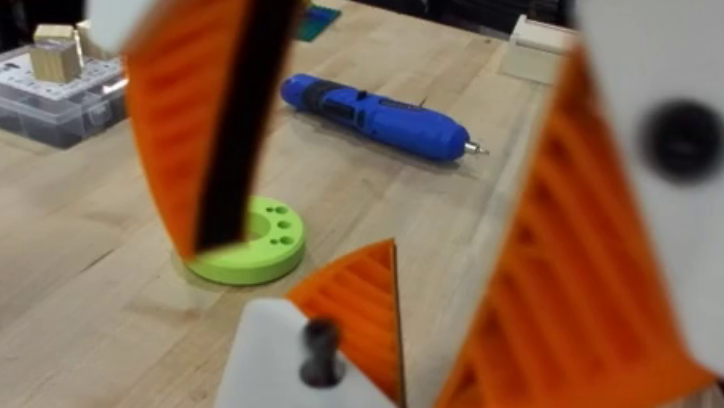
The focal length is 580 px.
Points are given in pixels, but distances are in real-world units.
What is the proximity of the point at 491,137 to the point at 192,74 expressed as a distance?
51.4 centimetres

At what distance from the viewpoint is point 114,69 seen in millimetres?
585

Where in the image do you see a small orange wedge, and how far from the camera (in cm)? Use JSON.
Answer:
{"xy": [354, 319], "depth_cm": 18.0}

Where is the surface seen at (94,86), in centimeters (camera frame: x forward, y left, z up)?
(55.1, 24.3, 10.6)

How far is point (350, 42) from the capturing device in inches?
33.20

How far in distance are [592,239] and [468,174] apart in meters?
0.47

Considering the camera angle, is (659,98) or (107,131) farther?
(107,131)

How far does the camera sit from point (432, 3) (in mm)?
1935

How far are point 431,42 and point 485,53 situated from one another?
0.276 ft

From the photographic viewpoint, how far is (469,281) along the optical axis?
42.9 cm

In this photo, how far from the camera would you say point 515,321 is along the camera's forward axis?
118 millimetres

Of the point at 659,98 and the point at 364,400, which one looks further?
the point at 364,400

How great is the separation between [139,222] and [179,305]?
0.10 metres

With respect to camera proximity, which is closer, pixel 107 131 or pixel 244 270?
pixel 244 270

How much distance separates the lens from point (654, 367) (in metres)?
0.10

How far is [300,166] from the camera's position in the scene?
1.777ft

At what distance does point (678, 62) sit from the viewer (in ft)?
0.27

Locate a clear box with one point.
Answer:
(32, 83)

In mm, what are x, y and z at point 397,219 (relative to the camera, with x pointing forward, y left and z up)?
(487, -31, -13)
